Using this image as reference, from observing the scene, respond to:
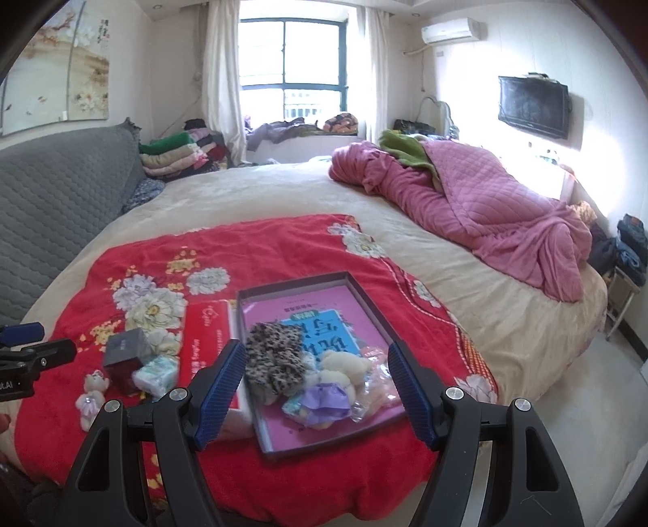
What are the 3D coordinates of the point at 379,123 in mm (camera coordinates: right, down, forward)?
(742, -1883, 2586)

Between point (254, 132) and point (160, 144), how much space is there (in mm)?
1299

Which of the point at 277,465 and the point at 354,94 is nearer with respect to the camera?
the point at 277,465

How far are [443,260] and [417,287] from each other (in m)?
0.176

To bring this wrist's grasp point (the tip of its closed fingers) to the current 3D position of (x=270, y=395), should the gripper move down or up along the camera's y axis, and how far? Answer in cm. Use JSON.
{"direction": "down", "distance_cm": 10.7}

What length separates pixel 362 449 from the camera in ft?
0.782

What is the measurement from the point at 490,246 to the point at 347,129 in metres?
2.793

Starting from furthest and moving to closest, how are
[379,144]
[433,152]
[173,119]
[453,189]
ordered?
[173,119]
[379,144]
[433,152]
[453,189]

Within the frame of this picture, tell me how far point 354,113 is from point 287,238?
10.615ft

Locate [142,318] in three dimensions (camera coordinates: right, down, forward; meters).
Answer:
(-0.357, 0.082, 0.410)

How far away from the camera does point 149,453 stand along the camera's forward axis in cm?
20.6

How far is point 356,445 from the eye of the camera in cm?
24.3

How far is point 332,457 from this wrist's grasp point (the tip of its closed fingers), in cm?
19.7

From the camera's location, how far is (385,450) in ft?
0.774

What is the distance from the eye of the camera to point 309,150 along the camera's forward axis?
276.8cm

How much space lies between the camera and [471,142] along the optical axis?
2032 millimetres

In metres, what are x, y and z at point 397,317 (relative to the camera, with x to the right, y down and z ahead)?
(0.136, 0.068, 0.415)

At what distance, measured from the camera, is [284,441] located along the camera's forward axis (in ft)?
0.820

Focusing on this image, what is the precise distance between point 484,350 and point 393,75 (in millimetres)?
3406

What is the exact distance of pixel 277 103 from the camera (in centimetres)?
289.5

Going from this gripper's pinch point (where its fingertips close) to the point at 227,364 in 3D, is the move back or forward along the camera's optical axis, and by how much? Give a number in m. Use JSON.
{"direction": "back", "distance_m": 0.035}

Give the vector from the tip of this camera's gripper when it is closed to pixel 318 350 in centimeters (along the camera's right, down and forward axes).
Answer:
(-0.3, 7.4, 24.0)

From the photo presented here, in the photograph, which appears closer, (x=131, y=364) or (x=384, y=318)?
(x=131, y=364)

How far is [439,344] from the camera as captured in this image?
371 mm

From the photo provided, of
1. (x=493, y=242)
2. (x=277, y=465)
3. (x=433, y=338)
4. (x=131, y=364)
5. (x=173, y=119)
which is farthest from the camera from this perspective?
(x=173, y=119)

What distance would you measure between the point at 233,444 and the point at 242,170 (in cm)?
172.2

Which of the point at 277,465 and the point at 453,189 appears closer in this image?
the point at 277,465
